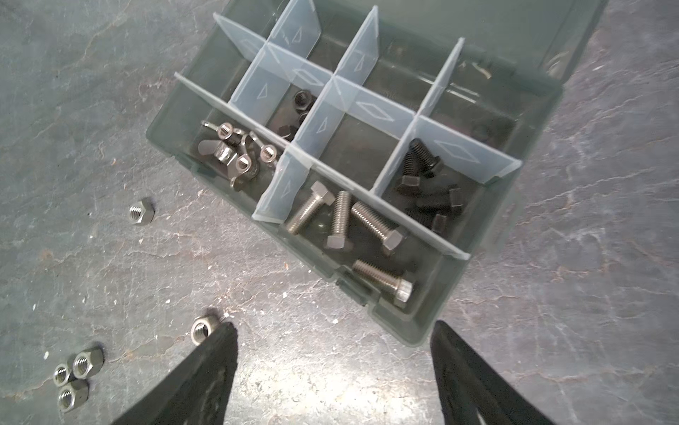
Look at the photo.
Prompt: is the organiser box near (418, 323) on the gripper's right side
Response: Yes.

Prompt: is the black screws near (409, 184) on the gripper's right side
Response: Yes.

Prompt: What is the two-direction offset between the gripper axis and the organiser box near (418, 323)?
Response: Right by 0.063 m and down by 0.062 m.

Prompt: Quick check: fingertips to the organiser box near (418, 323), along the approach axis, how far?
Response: ~0.054 m.

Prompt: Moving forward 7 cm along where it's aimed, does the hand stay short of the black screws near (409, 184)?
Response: Yes.

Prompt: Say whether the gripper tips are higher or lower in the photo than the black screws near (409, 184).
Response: Lower.

